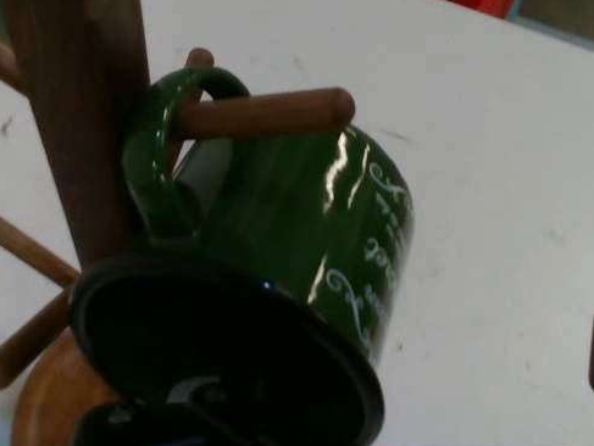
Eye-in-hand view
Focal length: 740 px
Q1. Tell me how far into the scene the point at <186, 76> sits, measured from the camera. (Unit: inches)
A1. I'd estimate 7.3 in.

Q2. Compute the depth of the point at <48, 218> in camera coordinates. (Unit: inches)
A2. About 19.7 in.

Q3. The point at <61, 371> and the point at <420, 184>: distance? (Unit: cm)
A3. 27.6 cm or so.

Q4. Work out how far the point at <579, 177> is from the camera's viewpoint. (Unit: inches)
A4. 21.8 in or so.

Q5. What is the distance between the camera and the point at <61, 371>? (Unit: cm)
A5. Close to 42.9 cm.

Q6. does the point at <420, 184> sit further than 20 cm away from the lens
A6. Yes.

